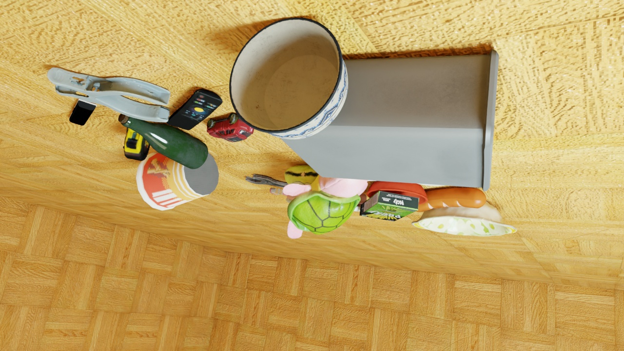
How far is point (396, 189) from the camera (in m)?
0.887
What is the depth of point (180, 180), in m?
0.856
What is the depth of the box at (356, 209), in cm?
98.2
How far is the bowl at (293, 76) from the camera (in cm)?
44.1
